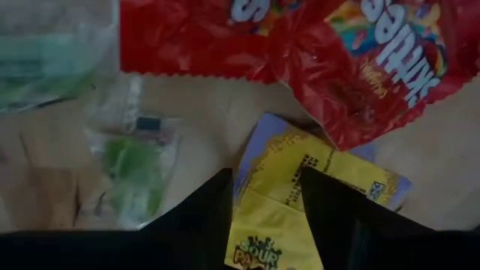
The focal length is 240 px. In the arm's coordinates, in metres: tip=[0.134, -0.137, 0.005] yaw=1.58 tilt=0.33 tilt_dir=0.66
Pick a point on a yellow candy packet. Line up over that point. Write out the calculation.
Yellow candy packet: pixel (271, 240)
Going straight down, the gripper lands at: (264, 179)
Gap right in the image ~ 0.002 m
Gap up in the image ~ -0.028 m
Image right, in the arm's axes = (cos(yaw), sin(yaw)) = (cos(1.58), sin(1.58)) = (-0.009, 1.000)
Image up, in the arm's axes = (-sin(yaw), cos(yaw)) = (-1.000, -0.009)
Move = gap right * image right + gap up * image up = 0.002 * (-0.009, 1.000) + (-0.028) * (-1.000, -0.009) = (0.028, 0.002) m
Goal = tip + move = (0.134, -0.137) + (0.028, 0.002) = (0.162, -0.135) m
Distance to move = sqrt(0.028**2 + 0.002**2) = 0.028 m
Lined up already (within 0.02 m)? 0.028 >= 0.02, so no
